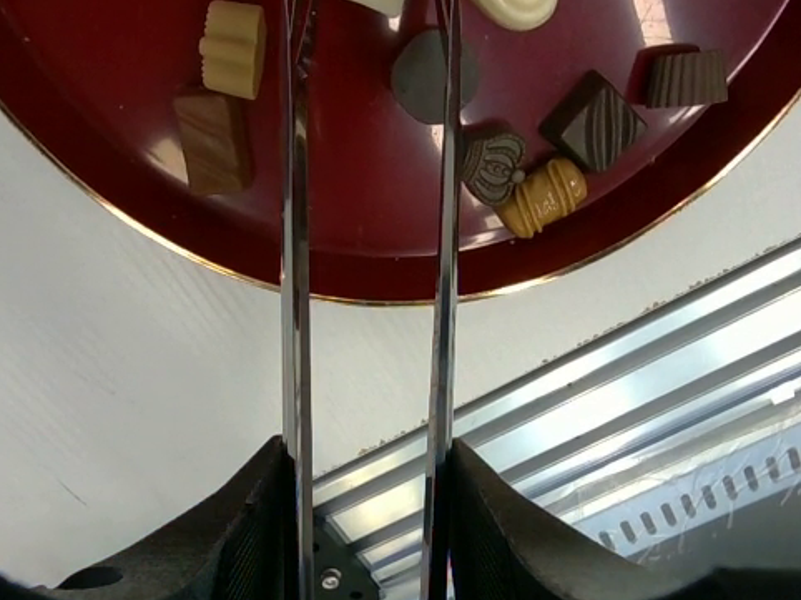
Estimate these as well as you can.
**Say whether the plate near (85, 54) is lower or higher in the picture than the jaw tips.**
higher

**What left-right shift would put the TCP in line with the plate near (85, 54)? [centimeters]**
left: 9.3

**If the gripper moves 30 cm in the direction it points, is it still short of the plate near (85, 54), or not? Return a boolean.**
false

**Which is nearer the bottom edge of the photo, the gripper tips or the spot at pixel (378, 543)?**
the spot at pixel (378, 543)

